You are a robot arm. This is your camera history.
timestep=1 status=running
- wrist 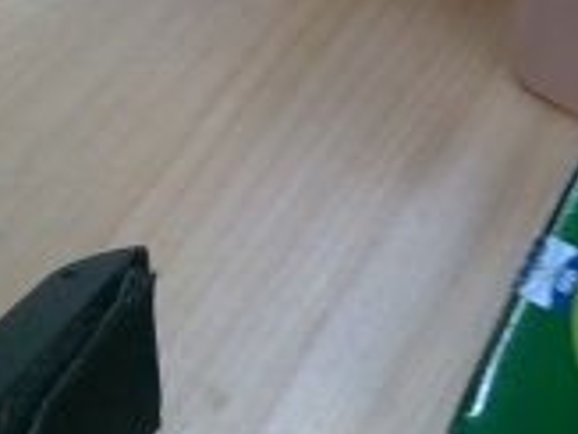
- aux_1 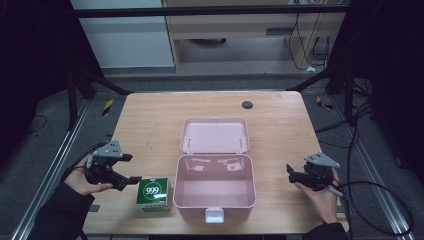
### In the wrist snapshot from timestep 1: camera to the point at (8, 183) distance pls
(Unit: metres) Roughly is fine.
About 0.27 m

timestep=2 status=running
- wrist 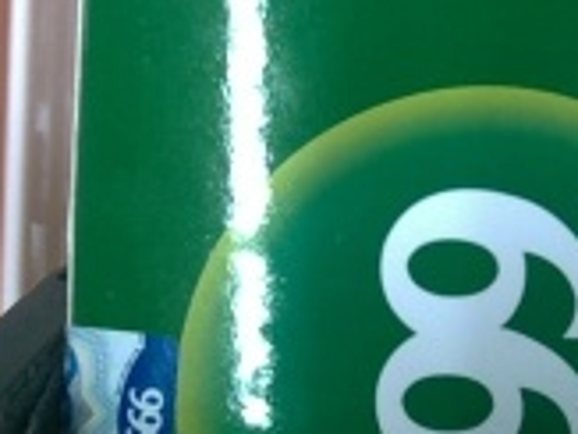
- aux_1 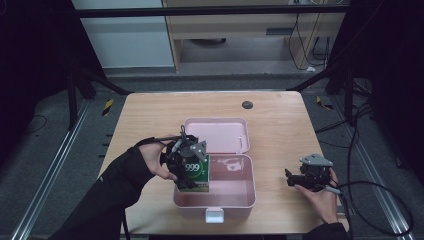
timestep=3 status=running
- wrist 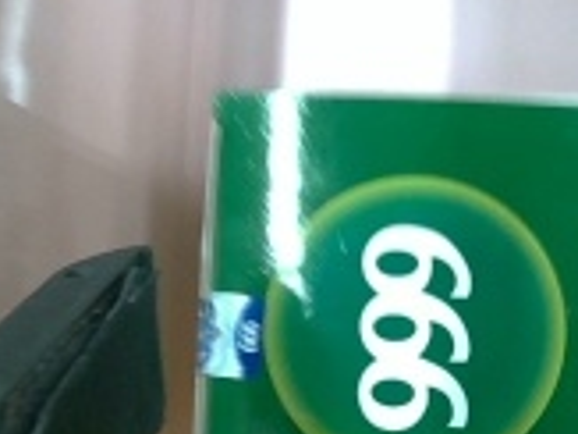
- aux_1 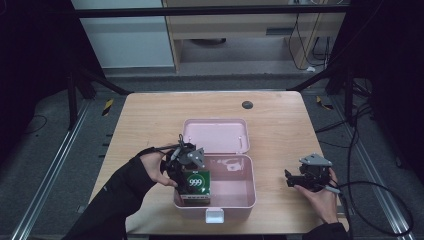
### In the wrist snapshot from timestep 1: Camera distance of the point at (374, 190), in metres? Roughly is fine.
About 0.25 m

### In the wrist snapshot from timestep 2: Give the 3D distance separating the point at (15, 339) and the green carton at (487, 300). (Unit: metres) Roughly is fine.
About 0.05 m

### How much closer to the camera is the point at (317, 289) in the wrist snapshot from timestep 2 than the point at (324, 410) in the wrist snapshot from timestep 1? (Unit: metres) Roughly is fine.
0.16 m

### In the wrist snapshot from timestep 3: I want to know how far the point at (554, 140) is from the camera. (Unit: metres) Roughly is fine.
About 0.14 m

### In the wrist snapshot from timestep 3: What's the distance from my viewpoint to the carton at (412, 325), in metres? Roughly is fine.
About 0.14 m

